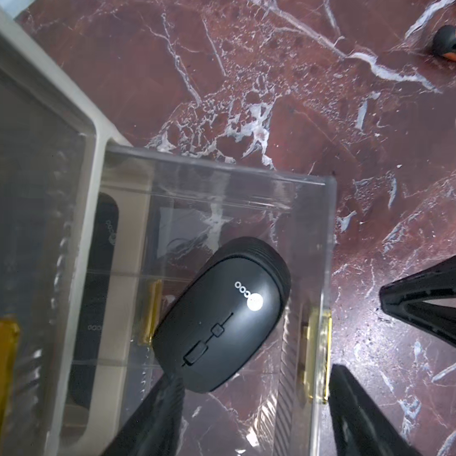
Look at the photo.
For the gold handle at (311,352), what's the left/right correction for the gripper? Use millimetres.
29 mm to the right
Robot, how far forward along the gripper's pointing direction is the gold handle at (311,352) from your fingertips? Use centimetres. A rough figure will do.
approx. 4 cm
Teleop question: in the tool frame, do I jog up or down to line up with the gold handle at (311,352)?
down
